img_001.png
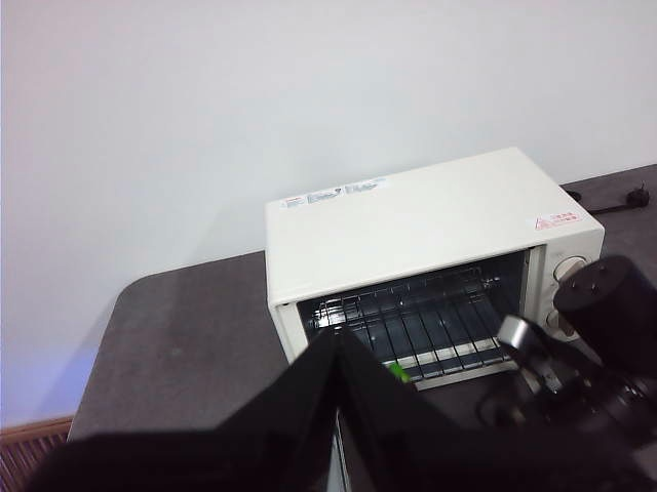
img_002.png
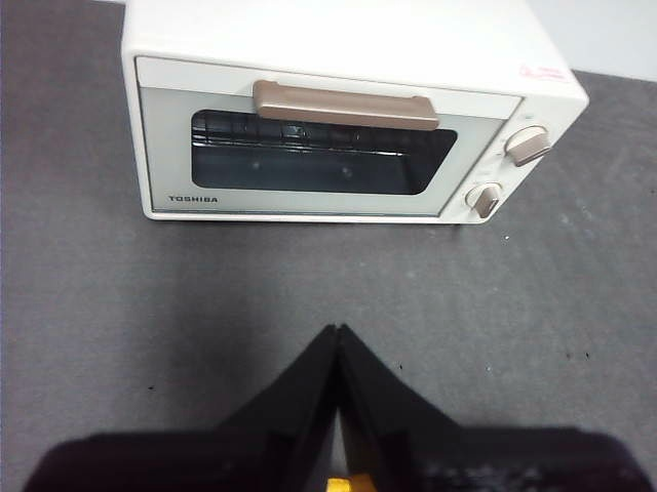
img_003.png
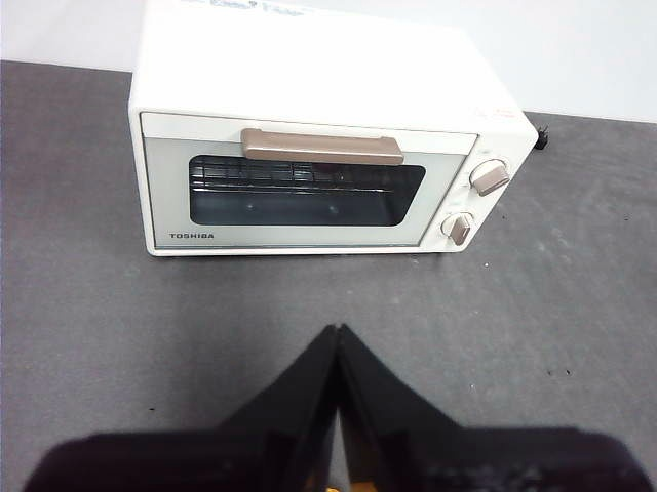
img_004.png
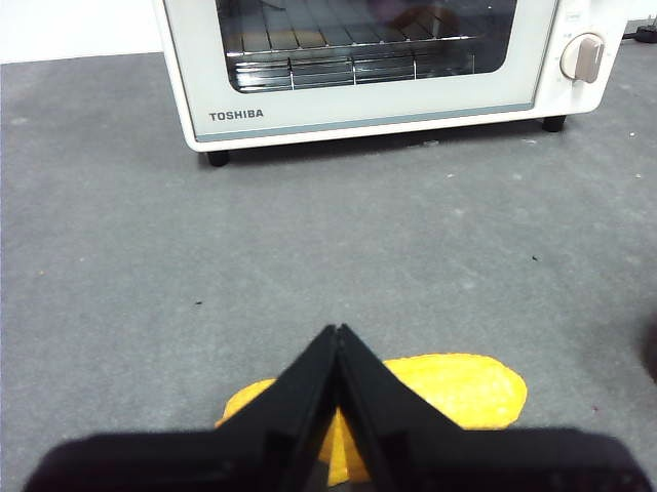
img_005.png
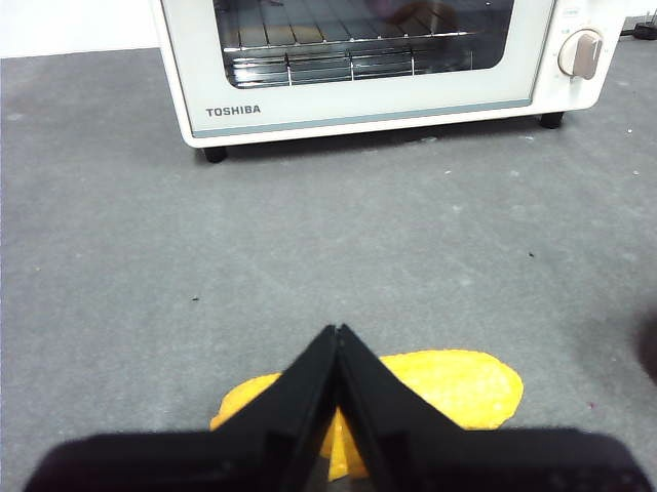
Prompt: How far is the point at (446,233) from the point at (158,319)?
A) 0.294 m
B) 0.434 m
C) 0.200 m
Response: C

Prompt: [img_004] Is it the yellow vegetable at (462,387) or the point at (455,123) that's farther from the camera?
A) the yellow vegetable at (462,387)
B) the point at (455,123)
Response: B

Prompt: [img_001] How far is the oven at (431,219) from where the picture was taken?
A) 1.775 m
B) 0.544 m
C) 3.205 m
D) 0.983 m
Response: B

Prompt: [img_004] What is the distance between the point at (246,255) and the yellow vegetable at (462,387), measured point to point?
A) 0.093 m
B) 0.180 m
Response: B

